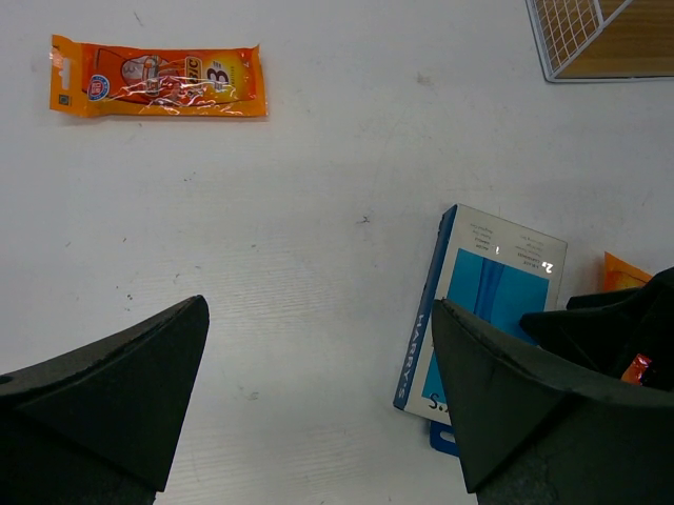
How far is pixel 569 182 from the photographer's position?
1.428 ft

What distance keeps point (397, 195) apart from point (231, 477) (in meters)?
0.289

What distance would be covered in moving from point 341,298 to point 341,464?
5.54 inches

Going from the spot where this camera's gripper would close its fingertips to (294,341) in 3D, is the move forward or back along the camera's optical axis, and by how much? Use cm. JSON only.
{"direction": "forward", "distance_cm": 21.4}

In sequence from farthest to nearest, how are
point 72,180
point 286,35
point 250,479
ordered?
point 286,35, point 72,180, point 250,479

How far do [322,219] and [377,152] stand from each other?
90mm

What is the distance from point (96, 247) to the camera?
0.356 m

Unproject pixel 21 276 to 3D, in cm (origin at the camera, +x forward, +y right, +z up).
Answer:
(34.3, -26.3, -1.6)

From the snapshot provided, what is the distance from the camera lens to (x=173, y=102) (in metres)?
0.378

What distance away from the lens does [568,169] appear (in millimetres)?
439

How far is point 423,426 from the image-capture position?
0.363 meters

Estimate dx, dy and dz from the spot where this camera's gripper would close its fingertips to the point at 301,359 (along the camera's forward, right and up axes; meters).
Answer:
(0.211, -0.024, -0.072)

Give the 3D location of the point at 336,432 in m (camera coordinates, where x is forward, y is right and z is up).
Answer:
(0.352, 0.001, -0.150)

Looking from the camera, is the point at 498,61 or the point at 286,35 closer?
the point at 286,35

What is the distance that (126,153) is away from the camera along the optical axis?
1.237 ft

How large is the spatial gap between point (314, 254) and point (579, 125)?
1.083 ft

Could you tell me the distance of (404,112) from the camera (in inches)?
16.77

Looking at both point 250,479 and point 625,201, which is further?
point 625,201

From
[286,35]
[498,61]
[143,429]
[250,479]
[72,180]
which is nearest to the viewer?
[143,429]

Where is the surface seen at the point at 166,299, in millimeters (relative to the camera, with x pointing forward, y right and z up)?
(356, -145, -36)

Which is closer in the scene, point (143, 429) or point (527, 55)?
point (143, 429)

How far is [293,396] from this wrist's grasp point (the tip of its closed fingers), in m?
0.230

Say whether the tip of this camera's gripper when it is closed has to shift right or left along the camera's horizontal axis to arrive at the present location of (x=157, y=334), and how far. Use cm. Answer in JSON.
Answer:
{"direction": "left", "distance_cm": 4.1}

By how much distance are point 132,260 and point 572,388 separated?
0.361 m

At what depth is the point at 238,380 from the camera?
35.0 centimetres

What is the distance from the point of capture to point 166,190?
375 millimetres

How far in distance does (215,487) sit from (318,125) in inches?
13.20
